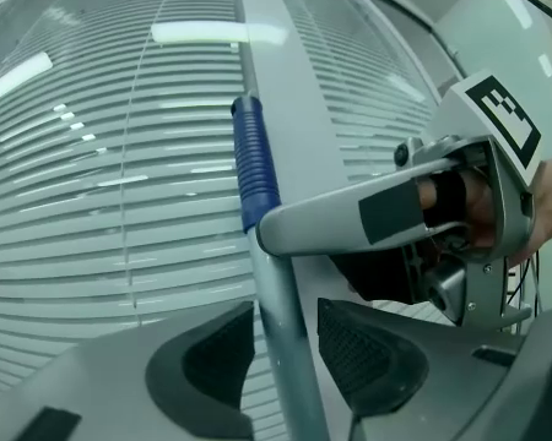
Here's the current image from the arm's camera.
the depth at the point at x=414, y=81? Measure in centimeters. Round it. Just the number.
37
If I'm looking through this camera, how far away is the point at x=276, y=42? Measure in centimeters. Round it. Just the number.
24
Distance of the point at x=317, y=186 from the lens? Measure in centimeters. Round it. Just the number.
21
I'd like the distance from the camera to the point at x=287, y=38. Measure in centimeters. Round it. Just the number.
24
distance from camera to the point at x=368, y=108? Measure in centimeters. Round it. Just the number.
29
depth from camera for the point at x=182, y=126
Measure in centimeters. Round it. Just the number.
19
